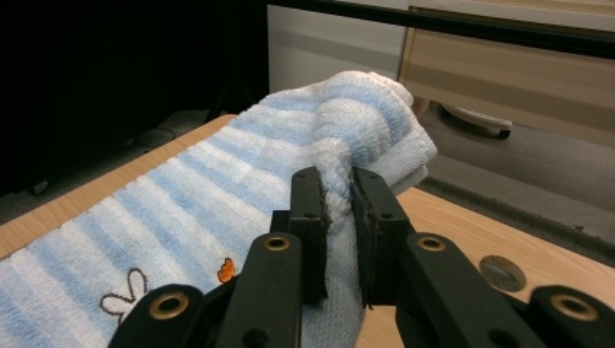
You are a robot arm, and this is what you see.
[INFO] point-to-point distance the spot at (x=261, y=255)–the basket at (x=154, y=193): basket not visible
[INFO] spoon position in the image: not in this picture
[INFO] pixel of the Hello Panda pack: not found
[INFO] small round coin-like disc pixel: (x=502, y=274)
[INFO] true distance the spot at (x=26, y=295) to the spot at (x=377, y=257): 4.3 in
